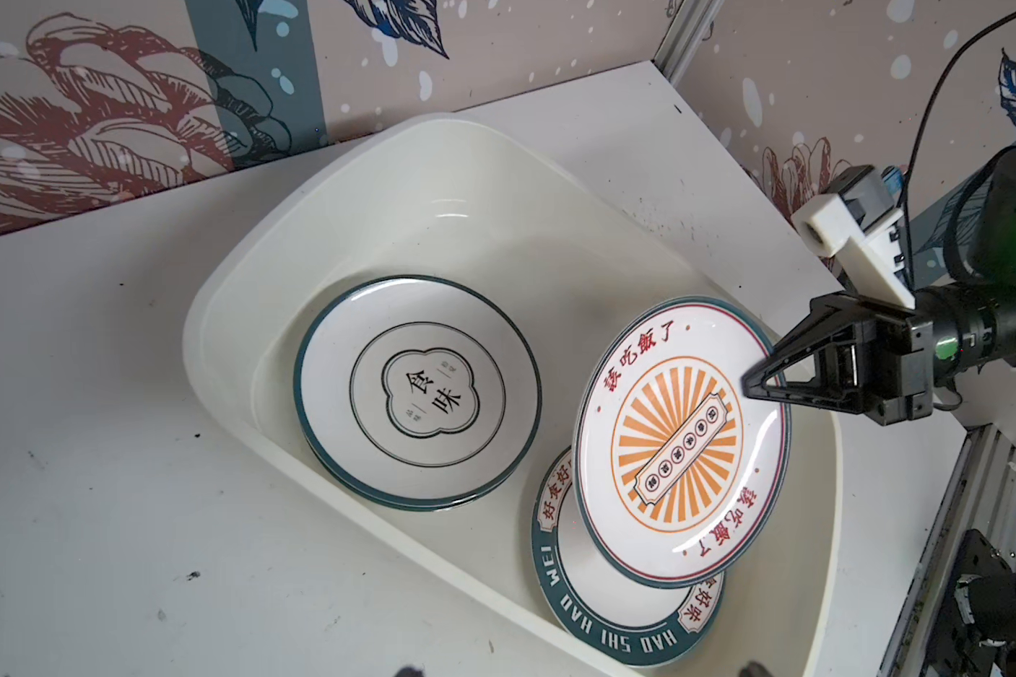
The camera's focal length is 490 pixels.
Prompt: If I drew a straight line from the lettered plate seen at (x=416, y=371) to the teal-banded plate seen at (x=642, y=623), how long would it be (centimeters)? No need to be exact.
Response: That's roughly 26 cm.

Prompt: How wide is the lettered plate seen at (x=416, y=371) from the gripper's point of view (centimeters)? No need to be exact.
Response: Best guess: 18 cm.

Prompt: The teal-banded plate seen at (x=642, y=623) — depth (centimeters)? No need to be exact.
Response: 39 cm or so.

